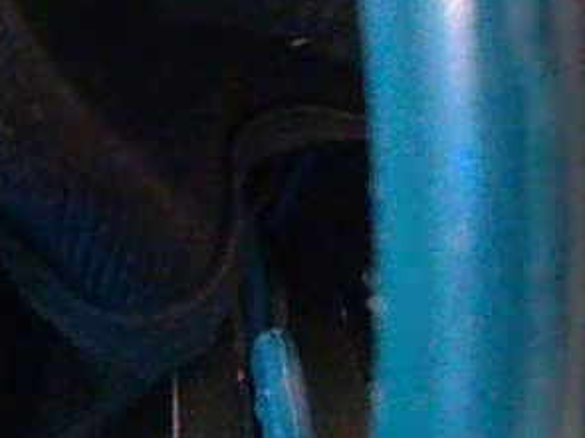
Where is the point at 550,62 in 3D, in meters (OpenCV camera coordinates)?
(0.018, -0.011, 0.057)

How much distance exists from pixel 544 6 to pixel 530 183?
0.012m

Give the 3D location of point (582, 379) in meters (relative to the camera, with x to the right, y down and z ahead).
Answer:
(0.020, 0.011, 0.061)

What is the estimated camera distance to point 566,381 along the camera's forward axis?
6.0 cm

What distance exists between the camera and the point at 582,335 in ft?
0.200

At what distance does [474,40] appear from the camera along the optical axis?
5.6cm

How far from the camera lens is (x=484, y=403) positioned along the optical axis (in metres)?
0.059

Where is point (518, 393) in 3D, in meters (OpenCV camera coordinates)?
(0.015, 0.012, 0.059)

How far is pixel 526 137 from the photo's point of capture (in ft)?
0.187

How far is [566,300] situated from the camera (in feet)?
0.195

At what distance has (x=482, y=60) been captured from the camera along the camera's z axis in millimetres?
56

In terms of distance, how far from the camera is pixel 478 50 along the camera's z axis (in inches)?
2.21

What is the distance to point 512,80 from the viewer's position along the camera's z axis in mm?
56
